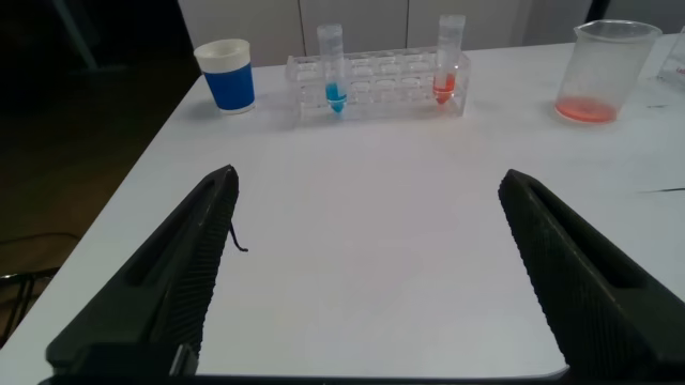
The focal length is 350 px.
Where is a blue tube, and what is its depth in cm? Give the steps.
Pixel: (333, 73)
Endpoints: (329, 24), (337, 113)
Size in pixels = √((337 - 329)² + (113 - 24)²) = 89 px
Physical size ≈ 11.3 cm
Distance = focal length × physical size / size in pixels = 350 × 11.3 / 89 = 44.4 cm
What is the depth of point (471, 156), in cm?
40.3
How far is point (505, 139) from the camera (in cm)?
42.5
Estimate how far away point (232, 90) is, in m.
0.498
